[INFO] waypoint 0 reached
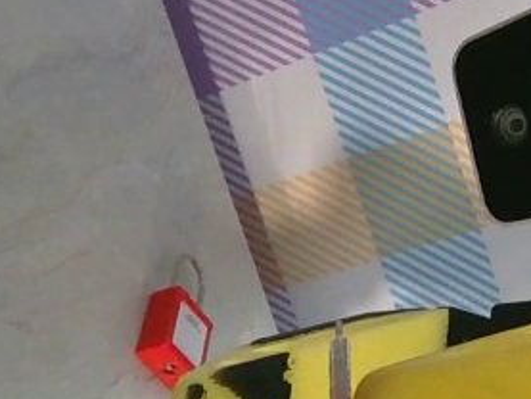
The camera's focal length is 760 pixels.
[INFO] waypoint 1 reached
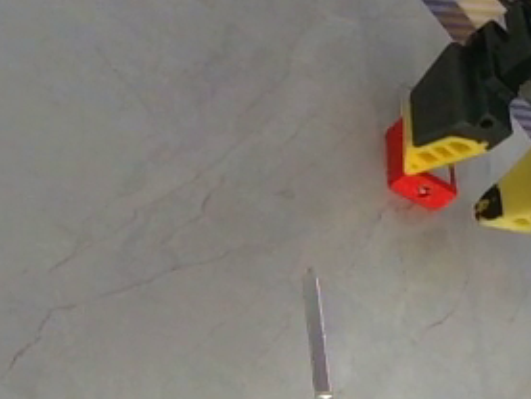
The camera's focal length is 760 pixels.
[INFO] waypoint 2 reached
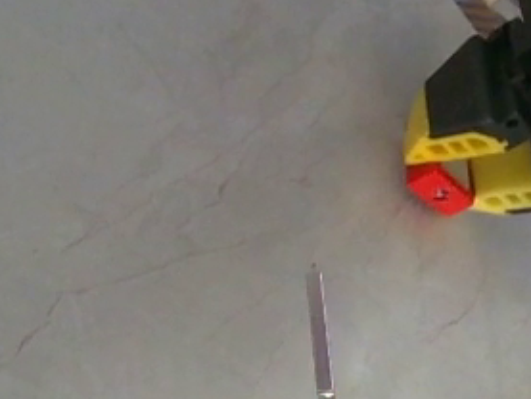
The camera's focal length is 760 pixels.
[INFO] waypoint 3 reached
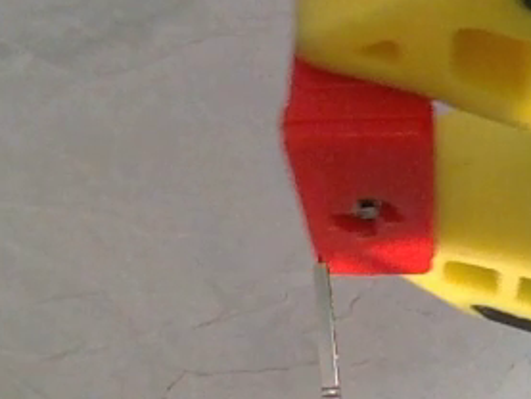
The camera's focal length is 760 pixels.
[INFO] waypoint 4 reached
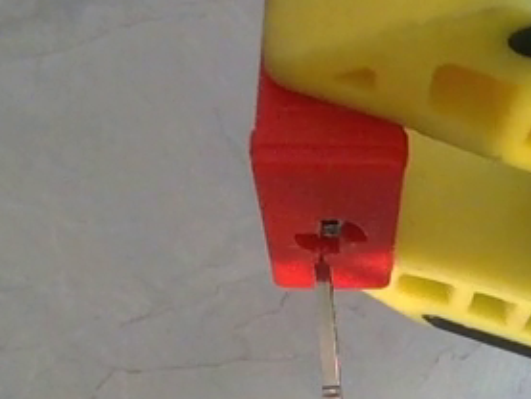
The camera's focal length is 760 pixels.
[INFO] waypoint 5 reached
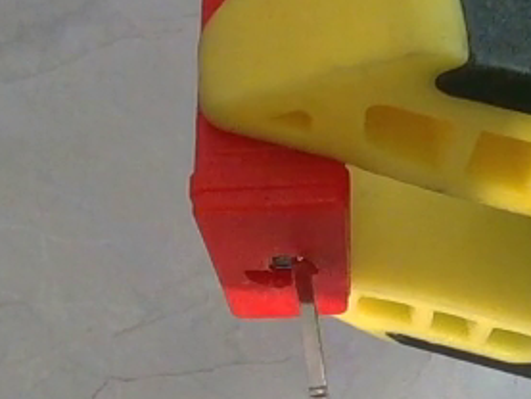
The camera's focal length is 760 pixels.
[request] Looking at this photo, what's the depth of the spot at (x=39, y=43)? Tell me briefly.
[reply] Maybe 301 millimeters.
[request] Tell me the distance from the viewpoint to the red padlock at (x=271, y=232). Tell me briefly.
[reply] About 103 millimeters.
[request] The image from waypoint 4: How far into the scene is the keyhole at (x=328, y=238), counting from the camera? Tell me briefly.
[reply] Depth: 114 millimeters.
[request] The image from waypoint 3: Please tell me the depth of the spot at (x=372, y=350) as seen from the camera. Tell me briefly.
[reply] 309 millimeters.
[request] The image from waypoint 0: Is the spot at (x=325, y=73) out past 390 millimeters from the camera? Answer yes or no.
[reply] yes
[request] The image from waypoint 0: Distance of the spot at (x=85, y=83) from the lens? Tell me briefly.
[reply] Depth: 454 millimeters.
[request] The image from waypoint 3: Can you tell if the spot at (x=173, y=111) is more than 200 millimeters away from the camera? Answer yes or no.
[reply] yes
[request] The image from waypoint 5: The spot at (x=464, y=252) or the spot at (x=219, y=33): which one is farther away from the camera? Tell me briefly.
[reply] Looks like the spot at (x=464, y=252).
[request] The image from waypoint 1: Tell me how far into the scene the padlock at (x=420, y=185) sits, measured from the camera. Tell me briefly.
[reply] About 434 millimeters from the camera.
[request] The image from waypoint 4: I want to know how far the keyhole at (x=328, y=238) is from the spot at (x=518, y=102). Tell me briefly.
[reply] Looks like 37 millimeters.
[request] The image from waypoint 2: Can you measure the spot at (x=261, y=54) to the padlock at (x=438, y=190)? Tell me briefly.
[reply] Looks like 117 millimeters.
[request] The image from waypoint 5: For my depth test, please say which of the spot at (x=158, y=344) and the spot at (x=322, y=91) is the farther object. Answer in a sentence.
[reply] It's the spot at (x=158, y=344).
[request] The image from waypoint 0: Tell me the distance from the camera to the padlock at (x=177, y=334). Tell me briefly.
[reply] About 413 millimeters.
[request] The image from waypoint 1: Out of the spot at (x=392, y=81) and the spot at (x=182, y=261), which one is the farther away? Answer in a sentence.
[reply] The spot at (x=392, y=81) is more distant.
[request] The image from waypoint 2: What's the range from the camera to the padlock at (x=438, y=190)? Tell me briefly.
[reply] About 407 millimeters.
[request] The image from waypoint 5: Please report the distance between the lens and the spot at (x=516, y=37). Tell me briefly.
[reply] 75 millimeters or so.
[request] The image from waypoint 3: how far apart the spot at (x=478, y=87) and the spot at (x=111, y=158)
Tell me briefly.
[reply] Estimated: 192 millimeters.
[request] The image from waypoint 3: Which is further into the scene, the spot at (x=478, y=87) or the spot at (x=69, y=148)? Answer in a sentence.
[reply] The spot at (x=69, y=148) is the farther one.
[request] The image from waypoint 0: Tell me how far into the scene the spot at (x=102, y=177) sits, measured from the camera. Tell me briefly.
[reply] Roughly 437 millimeters from the viewpoint.
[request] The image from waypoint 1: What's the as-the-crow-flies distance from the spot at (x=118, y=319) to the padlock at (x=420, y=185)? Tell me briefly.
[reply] Around 208 millimeters.
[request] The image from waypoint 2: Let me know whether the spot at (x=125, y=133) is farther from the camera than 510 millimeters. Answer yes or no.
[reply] no
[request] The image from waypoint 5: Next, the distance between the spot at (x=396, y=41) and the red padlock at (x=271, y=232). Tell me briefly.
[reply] Looks like 34 millimeters.
